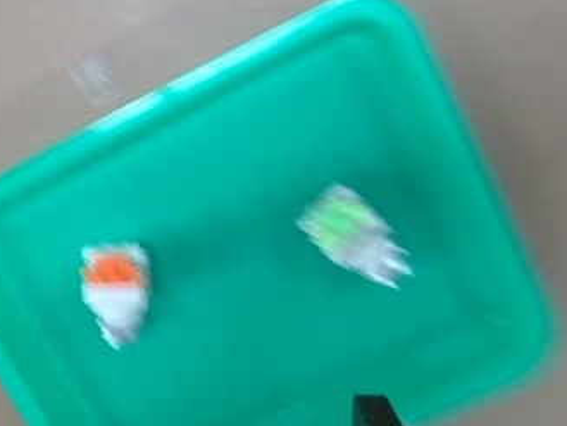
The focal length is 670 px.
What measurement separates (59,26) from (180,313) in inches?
8.27

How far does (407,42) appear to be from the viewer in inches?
15.45

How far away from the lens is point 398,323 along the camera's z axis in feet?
1.561

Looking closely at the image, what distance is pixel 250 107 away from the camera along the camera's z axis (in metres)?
0.428

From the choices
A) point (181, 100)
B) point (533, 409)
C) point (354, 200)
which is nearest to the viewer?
point (181, 100)

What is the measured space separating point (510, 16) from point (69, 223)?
0.312 metres

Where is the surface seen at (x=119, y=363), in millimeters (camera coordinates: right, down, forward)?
(-118, 107, 476)

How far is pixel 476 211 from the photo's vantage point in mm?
442

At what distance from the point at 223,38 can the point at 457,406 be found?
28.0cm

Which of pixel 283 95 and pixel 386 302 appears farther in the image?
pixel 386 302

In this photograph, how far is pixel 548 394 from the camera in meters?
0.499

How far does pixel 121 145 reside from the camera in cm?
42.8

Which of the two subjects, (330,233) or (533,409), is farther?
(533,409)

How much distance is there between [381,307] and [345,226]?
0.070 m

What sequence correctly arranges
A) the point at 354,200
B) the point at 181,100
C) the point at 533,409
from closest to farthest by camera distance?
the point at 181,100 → the point at 354,200 → the point at 533,409

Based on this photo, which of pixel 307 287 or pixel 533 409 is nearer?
pixel 307 287

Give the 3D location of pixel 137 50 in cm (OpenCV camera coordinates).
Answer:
(-9.3, -10.3, 41.0)

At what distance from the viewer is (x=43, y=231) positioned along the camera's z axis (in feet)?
1.454

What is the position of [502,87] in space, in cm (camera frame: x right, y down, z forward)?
(13.5, -7.9, 43.1)

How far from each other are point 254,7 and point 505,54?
158 mm

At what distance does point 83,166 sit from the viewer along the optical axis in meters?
0.427

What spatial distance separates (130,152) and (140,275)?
8.1 centimetres

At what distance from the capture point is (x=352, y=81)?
0.427 meters
